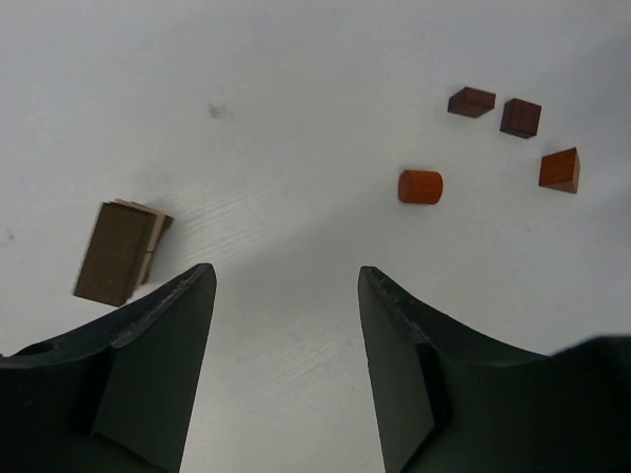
By how much, and which way, is the tower off to the side of the gripper? Report lengths in cm.
left: 10.5 centimeters

Estimate how much forward motion is left before the fingertips draw level with the tower. Report lengths in cm.
approx. 6.5 centimeters

